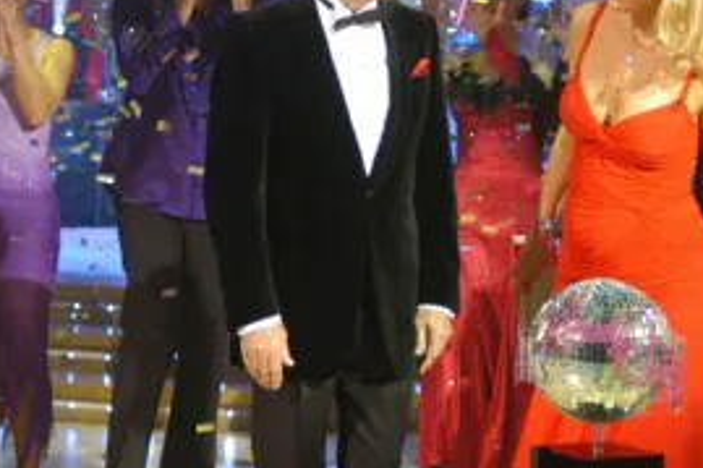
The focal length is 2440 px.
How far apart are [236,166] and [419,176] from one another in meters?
0.41

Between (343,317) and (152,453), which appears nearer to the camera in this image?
(343,317)

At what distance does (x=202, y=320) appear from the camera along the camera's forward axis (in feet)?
22.3

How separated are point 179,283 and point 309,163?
84.5 inches

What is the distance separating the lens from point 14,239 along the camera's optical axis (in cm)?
668

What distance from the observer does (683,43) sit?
15.6ft

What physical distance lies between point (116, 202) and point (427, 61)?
2.20 m

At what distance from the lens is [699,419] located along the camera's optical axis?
481cm

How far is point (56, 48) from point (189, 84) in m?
0.38

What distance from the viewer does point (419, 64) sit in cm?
475

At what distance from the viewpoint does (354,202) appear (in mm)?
4662

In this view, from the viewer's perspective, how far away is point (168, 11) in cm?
673

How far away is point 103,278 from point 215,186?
17.8ft

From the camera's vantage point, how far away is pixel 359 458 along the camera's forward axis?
4.73 metres

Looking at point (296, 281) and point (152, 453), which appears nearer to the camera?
point (296, 281)

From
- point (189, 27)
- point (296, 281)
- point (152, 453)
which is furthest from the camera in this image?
point (152, 453)

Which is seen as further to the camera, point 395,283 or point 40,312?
point 40,312

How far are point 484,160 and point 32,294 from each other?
1412mm

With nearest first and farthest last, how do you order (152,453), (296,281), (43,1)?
1. (296,281)
2. (152,453)
3. (43,1)

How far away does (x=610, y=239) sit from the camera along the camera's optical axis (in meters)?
4.91

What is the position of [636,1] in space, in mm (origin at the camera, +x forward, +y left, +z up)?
(4817, -565, 461)

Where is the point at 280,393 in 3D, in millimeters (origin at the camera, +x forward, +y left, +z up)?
(4708, 136, -306)

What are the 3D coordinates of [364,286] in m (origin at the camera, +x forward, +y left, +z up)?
(4.67, -0.03, -0.10)
